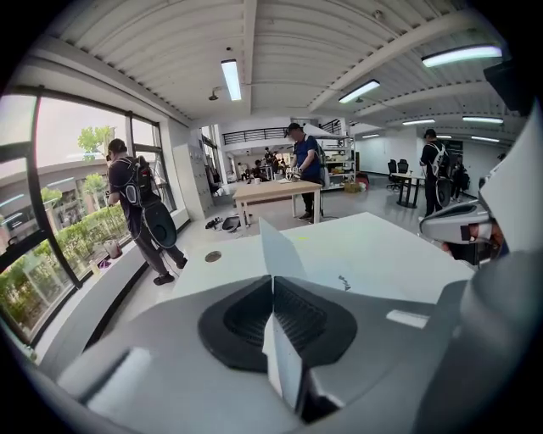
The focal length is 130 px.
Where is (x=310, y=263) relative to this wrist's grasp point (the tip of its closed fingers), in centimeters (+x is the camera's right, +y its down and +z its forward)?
(10.2, 7.6, 21.4)

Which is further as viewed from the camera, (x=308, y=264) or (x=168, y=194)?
(x=168, y=194)

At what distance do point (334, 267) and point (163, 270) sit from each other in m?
1.844

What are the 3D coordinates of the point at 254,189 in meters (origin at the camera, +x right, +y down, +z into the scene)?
(-0.192, -0.328, 1.595)

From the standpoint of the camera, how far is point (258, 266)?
1.109 feet

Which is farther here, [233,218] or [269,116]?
[269,116]

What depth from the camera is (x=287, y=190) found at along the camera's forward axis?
137.1 cm

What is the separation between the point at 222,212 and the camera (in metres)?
3.374

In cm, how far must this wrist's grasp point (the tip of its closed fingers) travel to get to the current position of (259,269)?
23.8

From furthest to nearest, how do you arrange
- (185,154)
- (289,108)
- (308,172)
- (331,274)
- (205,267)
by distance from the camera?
(289,108) → (185,154) → (308,172) → (205,267) → (331,274)

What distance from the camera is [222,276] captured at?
12.29 inches

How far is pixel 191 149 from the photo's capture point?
8.432ft

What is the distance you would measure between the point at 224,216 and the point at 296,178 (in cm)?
203.4

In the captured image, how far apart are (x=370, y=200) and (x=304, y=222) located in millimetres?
2408

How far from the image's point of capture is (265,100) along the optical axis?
2.828 metres

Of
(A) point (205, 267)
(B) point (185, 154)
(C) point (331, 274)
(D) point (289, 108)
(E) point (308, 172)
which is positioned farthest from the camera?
(D) point (289, 108)

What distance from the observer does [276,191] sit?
4.472 feet

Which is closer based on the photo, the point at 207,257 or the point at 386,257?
the point at 386,257

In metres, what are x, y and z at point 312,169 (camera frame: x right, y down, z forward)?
(0.672, -0.731, 1.903)

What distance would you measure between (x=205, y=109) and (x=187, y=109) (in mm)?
503

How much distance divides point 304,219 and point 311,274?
83.70 inches

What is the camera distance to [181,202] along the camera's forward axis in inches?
110.53

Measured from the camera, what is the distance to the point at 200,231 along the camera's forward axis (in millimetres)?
2425

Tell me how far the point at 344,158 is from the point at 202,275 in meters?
4.820

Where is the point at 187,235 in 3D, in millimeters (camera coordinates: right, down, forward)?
(-1701, 412, 2345)

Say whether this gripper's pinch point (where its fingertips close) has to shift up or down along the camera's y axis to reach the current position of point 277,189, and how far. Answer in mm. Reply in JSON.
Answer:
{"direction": "up", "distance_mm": 347}

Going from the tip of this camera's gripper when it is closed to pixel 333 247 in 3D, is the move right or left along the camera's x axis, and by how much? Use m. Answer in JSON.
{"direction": "right", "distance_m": 0.191}
